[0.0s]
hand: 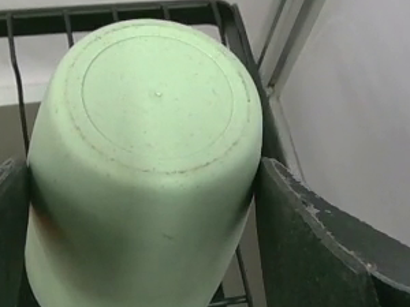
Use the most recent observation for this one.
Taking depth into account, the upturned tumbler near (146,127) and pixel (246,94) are 0.028 meters apart.
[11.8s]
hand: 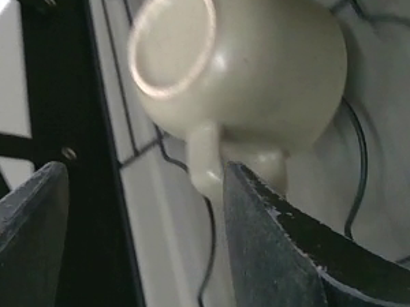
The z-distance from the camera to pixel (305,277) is 0.077 meters.
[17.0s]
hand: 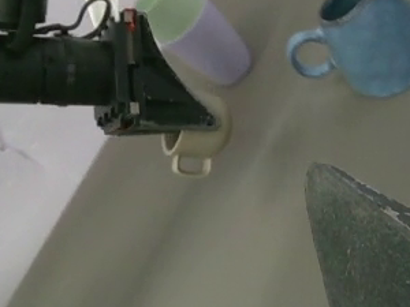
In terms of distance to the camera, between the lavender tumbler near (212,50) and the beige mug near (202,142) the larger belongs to the lavender tumbler.
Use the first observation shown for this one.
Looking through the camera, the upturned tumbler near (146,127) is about 0.122 meters away.
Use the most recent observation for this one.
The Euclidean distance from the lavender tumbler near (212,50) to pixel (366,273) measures 0.536 meters.
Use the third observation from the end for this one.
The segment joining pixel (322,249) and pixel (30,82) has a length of 0.442 meters.
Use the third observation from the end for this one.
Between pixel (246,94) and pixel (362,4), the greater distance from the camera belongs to pixel (362,4).
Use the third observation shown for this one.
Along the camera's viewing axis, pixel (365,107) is 0.511 meters out.
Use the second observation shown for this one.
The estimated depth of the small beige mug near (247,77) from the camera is 0.162 meters.
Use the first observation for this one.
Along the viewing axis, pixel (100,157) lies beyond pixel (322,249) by 0.020 meters.
